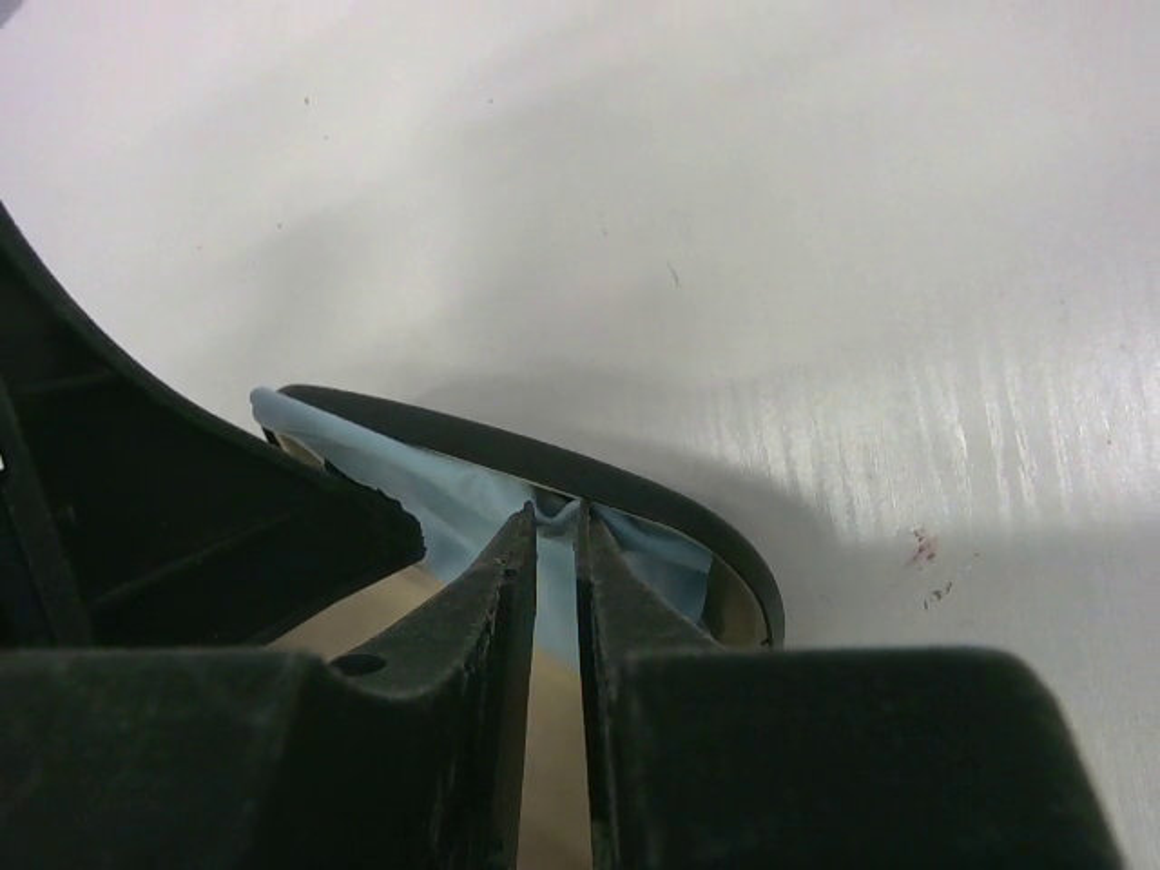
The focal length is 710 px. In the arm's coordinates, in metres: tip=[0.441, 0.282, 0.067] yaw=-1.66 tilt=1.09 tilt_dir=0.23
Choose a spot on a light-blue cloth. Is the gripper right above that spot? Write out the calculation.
Light-blue cloth: pixel (461, 502)
Going straight down, the gripper lands at: (560, 532)
Offset right in the image ~ -0.032 m
Offset up in the image ~ 0.007 m
Image right, in the arm's axes = (cos(yaw), sin(yaw)) = (cos(-1.66), sin(-1.66)) = (-0.089, -0.996)
Image up, in the arm's axes = (-sin(yaw), cos(yaw)) = (0.996, -0.089)
Move = offset right * image right + offset up * image up = -0.032 * (-0.089, -0.996) + 0.007 * (0.996, -0.089) = (0.010, 0.031) m
Target = tip + move = (0.441, 0.282) + (0.010, 0.031) = (0.451, 0.313) m
Distance to move = sqrt(0.010**2 + 0.031**2) = 0.033 m
Lined up (within 0.02 m)? 0.033 >= 0.02, so no
